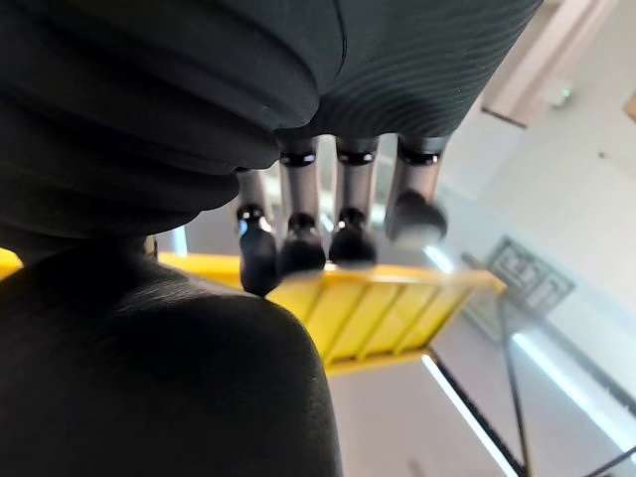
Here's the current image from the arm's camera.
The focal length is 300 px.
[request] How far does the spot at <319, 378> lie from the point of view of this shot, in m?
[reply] Approximately 0.073 metres
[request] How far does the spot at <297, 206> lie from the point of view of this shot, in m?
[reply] Approximately 0.129 metres
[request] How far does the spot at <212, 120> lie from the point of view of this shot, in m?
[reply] Approximately 0.056 metres
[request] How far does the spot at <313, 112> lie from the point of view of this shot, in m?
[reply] Approximately 0.069 metres
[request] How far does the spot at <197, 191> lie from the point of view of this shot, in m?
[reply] Approximately 0.069 metres
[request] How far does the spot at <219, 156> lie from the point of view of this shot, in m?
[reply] Approximately 0.062 metres
